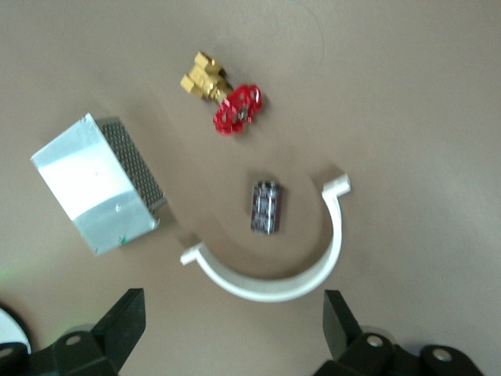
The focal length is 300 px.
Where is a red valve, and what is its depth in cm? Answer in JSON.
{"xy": [235, 107], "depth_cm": 25.2}
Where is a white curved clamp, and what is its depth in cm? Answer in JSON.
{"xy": [273, 282], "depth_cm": 34.2}
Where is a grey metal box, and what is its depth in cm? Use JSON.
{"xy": [98, 184], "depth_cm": 31.5}
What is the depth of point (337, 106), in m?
0.27
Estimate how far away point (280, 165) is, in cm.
30.3
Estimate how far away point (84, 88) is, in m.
0.33
